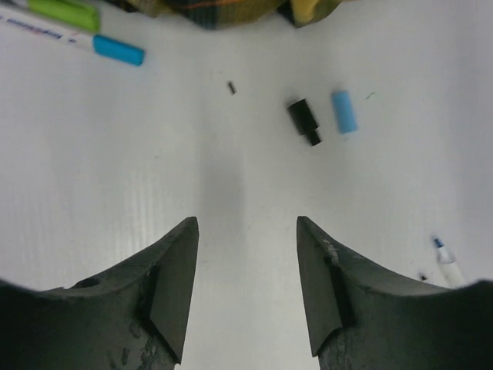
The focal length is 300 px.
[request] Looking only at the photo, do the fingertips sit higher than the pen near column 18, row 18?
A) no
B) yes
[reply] A)
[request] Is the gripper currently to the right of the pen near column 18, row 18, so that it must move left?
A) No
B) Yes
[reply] B)
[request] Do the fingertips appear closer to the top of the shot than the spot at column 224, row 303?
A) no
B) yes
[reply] B)
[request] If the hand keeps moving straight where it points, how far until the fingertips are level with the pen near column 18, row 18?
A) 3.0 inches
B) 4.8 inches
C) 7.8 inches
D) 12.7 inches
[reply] B)
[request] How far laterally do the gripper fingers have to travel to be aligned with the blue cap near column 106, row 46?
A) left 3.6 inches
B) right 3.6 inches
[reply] A)
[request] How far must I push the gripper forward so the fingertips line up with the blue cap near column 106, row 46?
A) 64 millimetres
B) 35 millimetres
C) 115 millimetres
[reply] C)
